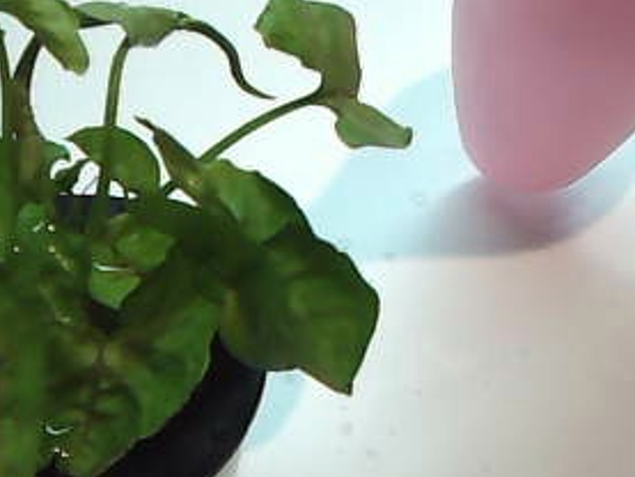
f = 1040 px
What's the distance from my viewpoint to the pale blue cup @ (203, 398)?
I don't see any pale blue cup in this image.
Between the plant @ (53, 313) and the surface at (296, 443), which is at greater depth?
the surface at (296, 443)
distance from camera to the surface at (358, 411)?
484 millimeters
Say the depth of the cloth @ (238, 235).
This photo doesn't show any cloth.
